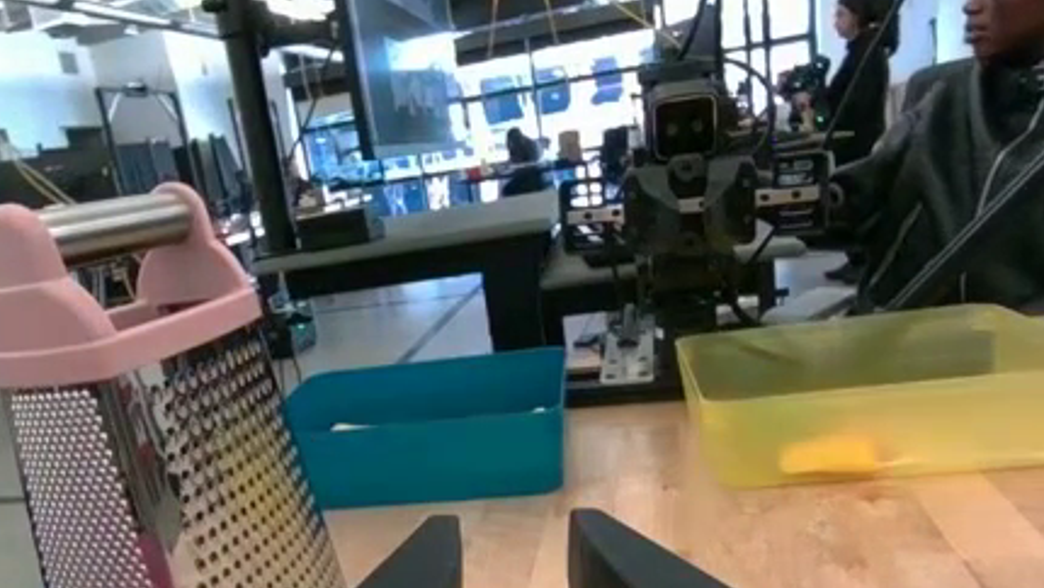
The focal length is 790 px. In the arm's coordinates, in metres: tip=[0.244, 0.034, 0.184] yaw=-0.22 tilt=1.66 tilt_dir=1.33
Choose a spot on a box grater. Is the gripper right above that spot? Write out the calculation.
Box grater: at (180, 540)
Spot straight below the gripper: below the image
Error right in the image: about -0.131 m
Error up in the image: about 0.207 m
Image right, in the arm's axes = (cos(yaw), sin(yaw)) = (cos(-0.22), sin(-0.22)) = (0.976, -0.218)
Image up, in the arm's axes = (-sin(yaw), cos(yaw)) = (0.218, 0.976)
Move = error right * image right + error up * image up = -0.131 * (0.976, -0.218) + 0.207 * (0.218, 0.976) = (-0.083, 0.231) m
Target = tip + move = (0.244, 0.034) + (-0.083, 0.231) = (0.161, 0.265) m
Length of the move = sqrt((-0.083)^2 + 0.231^2) = 0.245 m
Lined up (within 0.02 m)? 0.245 >= 0.02, so no
